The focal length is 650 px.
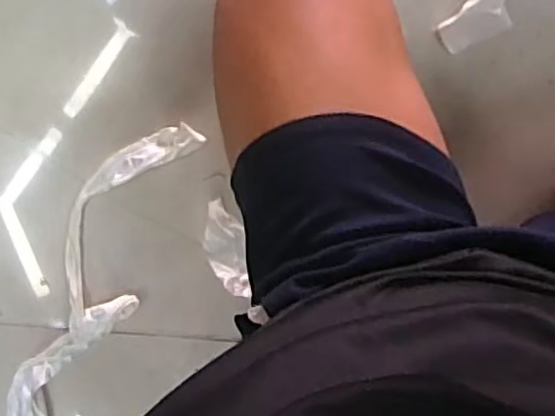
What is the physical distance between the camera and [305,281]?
0.531m

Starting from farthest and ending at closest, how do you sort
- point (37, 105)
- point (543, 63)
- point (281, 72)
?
point (543, 63)
point (37, 105)
point (281, 72)

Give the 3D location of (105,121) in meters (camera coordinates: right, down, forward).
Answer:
(-0.219, -0.110, 0.801)

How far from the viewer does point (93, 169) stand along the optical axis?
798 millimetres

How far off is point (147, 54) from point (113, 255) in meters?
0.258

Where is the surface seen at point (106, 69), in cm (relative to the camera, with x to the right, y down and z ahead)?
(-21.4, -17.4, 79.2)

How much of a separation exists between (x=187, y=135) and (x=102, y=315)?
0.247m

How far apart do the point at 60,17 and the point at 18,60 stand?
7.6 centimetres

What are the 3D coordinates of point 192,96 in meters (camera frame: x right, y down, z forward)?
(-0.109, -0.142, 0.820)

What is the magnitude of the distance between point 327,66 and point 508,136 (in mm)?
402

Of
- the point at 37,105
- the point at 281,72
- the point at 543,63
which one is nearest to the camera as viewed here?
the point at 281,72

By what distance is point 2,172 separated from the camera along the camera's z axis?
0.781 m

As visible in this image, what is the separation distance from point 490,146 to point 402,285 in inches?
16.96

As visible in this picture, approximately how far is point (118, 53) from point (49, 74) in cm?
9.2

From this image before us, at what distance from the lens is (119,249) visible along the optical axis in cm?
80.2

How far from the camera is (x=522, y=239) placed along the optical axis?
56.3 centimetres

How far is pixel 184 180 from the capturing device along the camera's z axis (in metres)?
0.815

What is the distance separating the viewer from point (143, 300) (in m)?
0.817

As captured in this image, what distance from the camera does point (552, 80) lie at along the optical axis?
0.869 m

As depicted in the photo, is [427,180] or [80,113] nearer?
[427,180]

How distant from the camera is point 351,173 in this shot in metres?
0.539

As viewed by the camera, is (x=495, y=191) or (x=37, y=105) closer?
(x=37, y=105)
